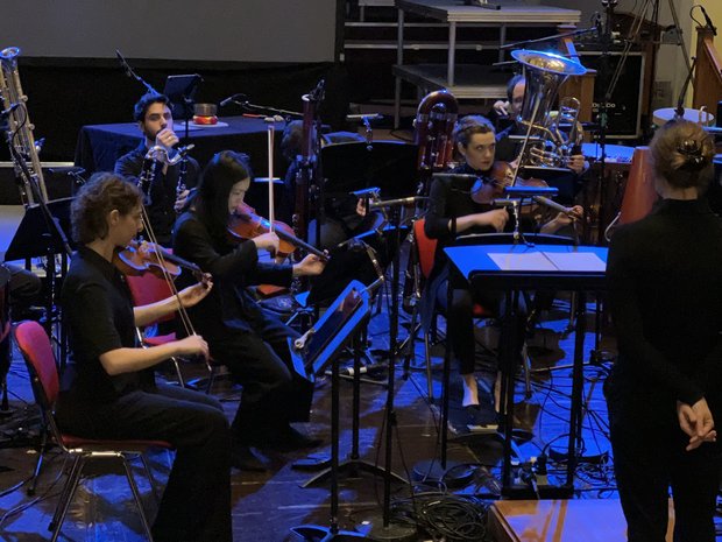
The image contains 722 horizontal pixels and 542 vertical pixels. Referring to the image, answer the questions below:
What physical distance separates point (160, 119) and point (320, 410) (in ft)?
8.21

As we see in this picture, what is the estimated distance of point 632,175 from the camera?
9899 millimetres

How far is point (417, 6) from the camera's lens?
18022mm

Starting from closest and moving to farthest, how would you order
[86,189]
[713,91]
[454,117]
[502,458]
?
[86,189]
[502,458]
[454,117]
[713,91]

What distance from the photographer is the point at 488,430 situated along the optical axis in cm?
911

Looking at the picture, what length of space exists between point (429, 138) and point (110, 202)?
4127 millimetres

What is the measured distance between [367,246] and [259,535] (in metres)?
1.16

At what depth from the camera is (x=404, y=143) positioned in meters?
10.0

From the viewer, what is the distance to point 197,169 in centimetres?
1179

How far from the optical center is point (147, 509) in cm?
781

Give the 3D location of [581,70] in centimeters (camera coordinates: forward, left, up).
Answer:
(1024, -114, 103)

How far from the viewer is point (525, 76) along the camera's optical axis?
10.7 meters

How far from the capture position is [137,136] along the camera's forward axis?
13902 millimetres

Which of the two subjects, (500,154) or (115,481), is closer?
(115,481)

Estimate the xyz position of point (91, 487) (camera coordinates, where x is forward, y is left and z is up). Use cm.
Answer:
(809, 110, -88)

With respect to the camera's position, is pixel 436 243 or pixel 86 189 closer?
pixel 86 189

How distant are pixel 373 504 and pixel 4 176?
389 inches

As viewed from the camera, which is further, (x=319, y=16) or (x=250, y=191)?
(x=319, y=16)

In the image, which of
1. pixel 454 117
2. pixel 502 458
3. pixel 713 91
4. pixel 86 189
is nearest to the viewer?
pixel 86 189

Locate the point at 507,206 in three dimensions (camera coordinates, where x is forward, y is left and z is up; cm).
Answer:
(926, -68, 30)

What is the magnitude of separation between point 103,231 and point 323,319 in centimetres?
85

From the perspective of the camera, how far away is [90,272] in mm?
6725

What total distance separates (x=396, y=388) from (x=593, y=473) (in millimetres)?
2004
